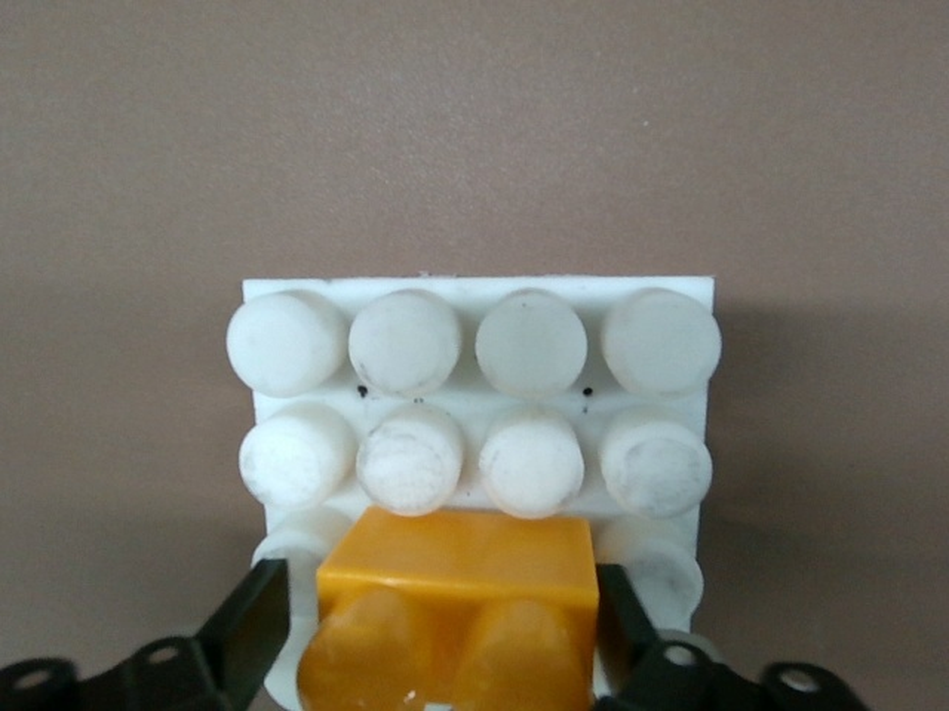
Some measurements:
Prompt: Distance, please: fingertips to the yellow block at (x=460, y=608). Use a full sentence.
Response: The yellow block at (x=460, y=608) is located 4.2 cm from the end effector's fingertips.

